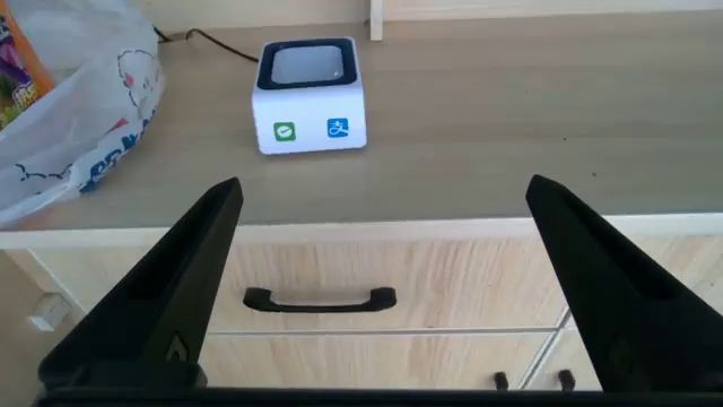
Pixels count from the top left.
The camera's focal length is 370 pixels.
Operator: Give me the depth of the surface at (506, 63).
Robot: 464 mm.
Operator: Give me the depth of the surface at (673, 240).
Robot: 295 mm.
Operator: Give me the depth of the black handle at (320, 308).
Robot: 306 mm.
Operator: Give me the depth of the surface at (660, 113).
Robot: 376 mm.
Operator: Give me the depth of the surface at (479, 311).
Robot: 350 mm.
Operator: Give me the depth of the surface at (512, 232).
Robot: 273 mm.
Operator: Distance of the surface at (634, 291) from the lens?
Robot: 76 mm.
